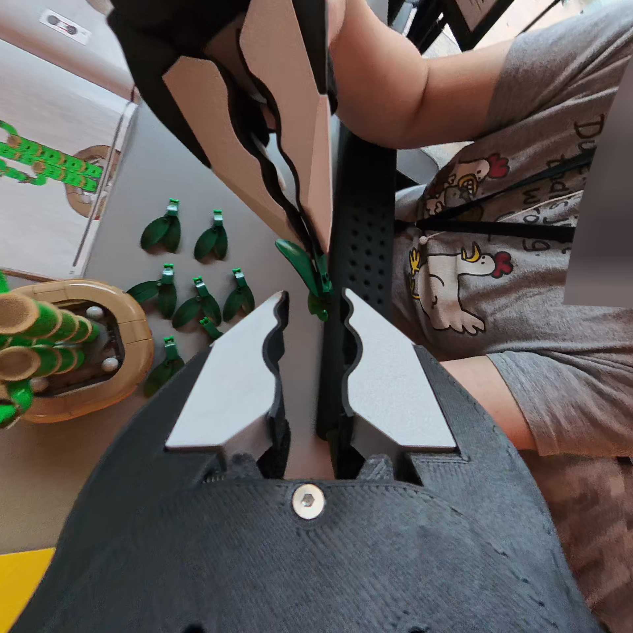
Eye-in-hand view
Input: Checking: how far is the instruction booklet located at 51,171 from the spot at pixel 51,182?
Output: around 1.0 centimetres
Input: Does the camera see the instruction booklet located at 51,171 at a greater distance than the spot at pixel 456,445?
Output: yep
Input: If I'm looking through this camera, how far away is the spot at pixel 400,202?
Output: around 47.0 centimetres
